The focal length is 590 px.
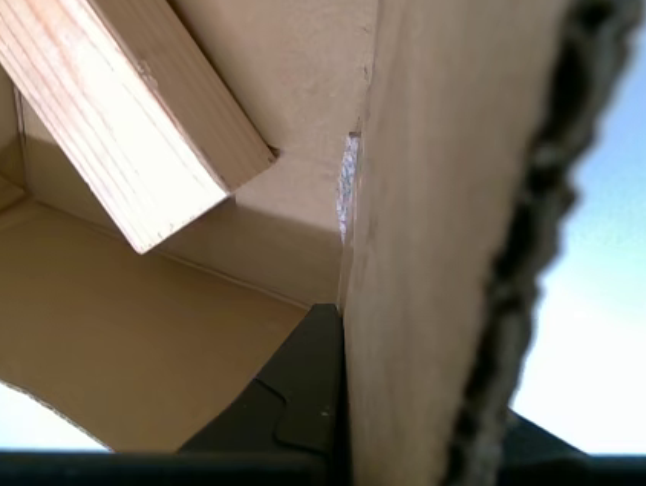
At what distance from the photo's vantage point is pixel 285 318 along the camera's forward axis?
0.254 meters

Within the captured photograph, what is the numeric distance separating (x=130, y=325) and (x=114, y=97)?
9.1 cm

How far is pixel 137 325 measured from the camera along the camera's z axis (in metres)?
0.241

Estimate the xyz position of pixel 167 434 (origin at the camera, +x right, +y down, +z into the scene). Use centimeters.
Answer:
(-5.0, 6.2, 19.5)

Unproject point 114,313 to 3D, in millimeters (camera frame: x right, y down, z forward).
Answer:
(-86, 29, 245)

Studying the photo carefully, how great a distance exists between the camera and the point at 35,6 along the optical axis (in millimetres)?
208

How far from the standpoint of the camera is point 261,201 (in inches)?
9.82

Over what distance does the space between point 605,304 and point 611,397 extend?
38 millimetres

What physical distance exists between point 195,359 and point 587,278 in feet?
0.473

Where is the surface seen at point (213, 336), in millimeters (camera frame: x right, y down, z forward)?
(-44, 37, 239)

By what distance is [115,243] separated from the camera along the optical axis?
0.293 metres

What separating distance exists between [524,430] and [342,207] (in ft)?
0.547

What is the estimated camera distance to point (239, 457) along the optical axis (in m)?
0.036

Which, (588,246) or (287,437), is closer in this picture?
(287,437)

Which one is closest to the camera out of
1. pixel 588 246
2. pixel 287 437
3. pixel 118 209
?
pixel 287 437

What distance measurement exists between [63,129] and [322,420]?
205 mm

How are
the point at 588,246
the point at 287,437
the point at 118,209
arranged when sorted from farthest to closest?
1. the point at 118,209
2. the point at 588,246
3. the point at 287,437

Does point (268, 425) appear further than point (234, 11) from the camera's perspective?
No

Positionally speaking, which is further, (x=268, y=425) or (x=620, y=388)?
(x=620, y=388)

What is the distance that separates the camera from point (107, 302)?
251 mm

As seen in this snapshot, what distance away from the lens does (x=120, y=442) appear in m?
0.190

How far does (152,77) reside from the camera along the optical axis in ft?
0.670
